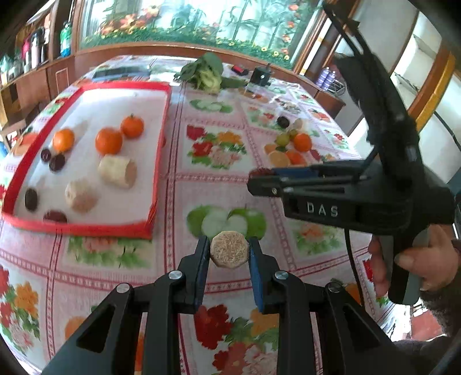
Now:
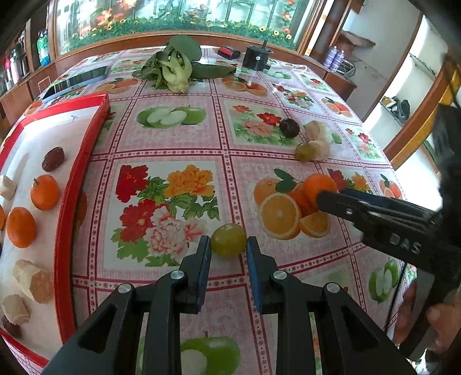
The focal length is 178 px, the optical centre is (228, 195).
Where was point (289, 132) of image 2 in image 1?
[282, 124]
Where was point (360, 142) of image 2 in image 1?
[335, 138]
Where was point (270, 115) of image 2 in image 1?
[271, 114]
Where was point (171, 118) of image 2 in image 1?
[212, 107]
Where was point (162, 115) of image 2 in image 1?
[206, 104]
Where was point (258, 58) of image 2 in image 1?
[262, 76]
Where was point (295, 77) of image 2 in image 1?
[289, 93]
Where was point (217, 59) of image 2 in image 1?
[230, 74]
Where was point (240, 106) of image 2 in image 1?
[252, 107]
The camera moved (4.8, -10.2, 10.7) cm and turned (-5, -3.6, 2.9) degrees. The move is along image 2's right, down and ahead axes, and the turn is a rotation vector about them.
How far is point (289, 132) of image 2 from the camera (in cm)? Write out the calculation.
Same point in image 1: (282, 124)
Lens distortion: too large to triangulate
Depth by eye ≈ 21.2 cm
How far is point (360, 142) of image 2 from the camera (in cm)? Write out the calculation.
Same point in image 1: (335, 138)
Lens distortion: too large to triangulate
Depth by eye ≈ 28.0 cm
